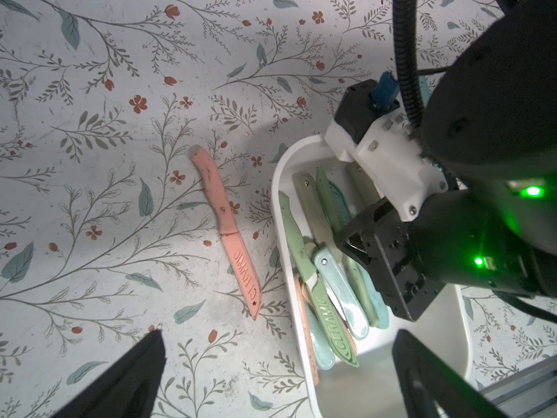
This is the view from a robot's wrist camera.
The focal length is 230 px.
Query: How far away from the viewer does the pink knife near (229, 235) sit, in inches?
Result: The depth is 9.3 inches.
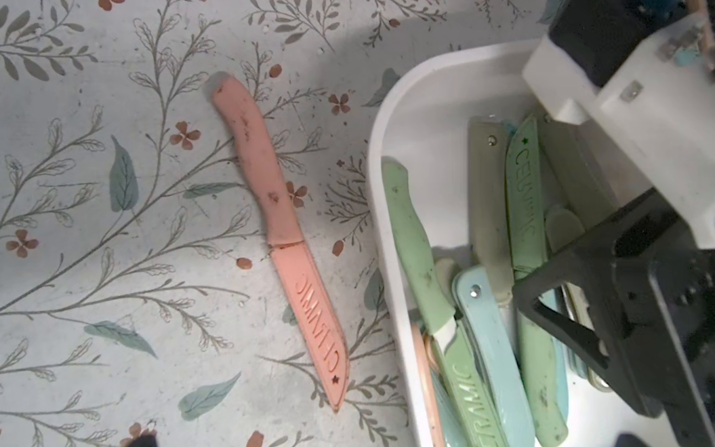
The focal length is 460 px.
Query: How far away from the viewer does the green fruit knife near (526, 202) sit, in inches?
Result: The depth is 10.0 inches.
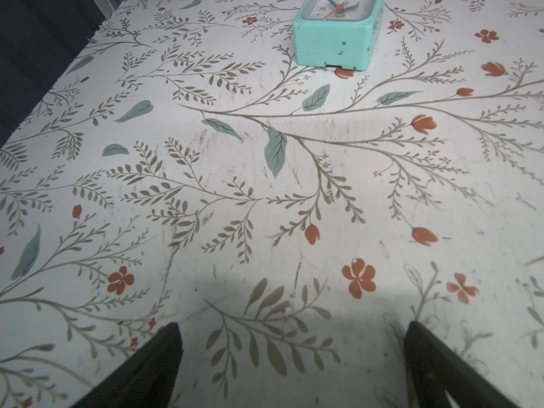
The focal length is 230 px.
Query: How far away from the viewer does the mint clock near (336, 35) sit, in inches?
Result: The depth is 6.3 inches.
